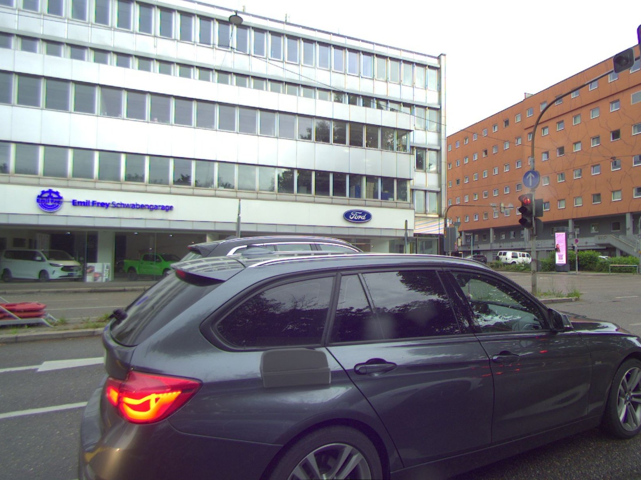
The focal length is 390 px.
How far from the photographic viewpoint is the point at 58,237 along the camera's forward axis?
34847mm

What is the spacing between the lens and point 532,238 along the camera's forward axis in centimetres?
6302

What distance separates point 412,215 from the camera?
32394 millimetres

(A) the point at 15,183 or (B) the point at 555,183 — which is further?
(B) the point at 555,183

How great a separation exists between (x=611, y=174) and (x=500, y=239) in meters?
21.6

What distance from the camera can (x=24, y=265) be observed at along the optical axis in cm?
2469

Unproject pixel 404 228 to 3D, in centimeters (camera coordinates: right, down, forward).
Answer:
(535, -70, 2479)

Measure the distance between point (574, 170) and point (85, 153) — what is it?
61.3m

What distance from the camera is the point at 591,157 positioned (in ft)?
176

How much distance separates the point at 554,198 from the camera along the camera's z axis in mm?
59331

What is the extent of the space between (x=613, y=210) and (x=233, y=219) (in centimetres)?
5253

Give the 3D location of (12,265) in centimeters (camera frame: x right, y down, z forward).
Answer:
(-1838, 147, 2491)

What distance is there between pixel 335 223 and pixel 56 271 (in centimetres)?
1678

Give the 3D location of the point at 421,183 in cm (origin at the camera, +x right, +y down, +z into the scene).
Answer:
(866, -468, 3333)

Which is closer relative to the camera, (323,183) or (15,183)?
(15,183)

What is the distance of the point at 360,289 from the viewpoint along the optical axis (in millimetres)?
3229

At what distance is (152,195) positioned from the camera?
76.3ft

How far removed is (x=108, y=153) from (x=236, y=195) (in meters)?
8.19

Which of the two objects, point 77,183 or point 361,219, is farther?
point 361,219

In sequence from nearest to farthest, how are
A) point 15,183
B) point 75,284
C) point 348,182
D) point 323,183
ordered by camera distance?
point 75,284, point 15,183, point 348,182, point 323,183

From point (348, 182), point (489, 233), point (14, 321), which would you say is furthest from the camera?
point (489, 233)

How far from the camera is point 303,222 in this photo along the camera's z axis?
26023mm

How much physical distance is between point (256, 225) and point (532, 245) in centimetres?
5461
